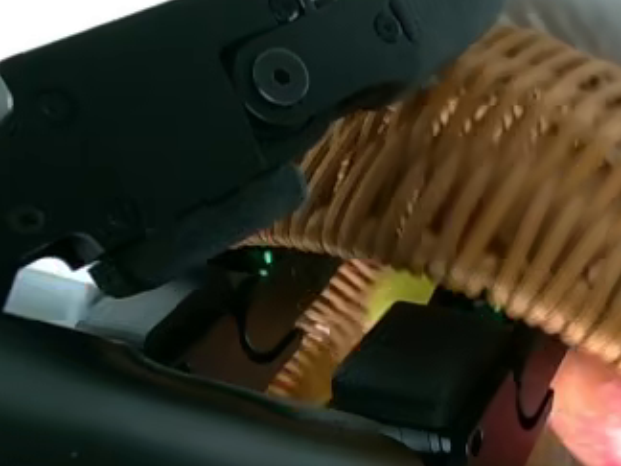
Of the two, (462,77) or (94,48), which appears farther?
(462,77)

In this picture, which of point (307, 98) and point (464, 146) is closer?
point (307, 98)

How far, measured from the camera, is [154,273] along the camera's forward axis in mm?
81

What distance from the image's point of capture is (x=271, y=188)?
86 millimetres

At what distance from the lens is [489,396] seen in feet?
0.358

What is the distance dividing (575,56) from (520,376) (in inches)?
2.22

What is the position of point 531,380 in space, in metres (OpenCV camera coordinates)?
(0.037, 0.025, 0.121)

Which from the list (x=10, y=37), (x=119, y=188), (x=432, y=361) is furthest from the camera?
(x=10, y=37)

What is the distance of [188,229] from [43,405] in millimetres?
24

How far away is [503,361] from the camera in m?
0.115

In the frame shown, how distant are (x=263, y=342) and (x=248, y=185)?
0.048m

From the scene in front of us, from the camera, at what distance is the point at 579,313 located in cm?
11.7

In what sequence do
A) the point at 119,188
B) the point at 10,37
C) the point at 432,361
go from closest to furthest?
the point at 119,188 → the point at 432,361 → the point at 10,37

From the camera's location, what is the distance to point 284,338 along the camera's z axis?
0.429 ft

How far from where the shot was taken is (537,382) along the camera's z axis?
12.5cm

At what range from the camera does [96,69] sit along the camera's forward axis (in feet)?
0.255

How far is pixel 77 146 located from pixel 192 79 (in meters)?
0.013

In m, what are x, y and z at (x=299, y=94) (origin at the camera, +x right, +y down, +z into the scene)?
(-0.001, -0.015, 0.085)

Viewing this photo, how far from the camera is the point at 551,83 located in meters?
0.120

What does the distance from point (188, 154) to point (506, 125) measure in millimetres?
61

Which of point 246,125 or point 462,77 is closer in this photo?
point 246,125

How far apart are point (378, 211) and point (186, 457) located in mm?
64

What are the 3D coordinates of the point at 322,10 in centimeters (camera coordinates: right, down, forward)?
(0.2, -2.6, 8.9)
